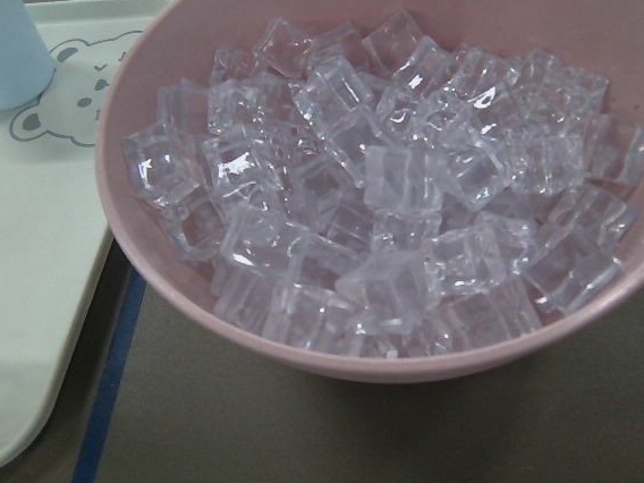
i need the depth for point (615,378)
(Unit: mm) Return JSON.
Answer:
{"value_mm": 210}
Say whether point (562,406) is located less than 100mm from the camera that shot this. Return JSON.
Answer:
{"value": false}
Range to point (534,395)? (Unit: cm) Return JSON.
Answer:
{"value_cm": 21.1}
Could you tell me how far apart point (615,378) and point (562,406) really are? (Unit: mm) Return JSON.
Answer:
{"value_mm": 25}
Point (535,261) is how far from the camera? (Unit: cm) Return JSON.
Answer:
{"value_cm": 16.1}
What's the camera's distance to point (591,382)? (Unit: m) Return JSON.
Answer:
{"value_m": 0.211}
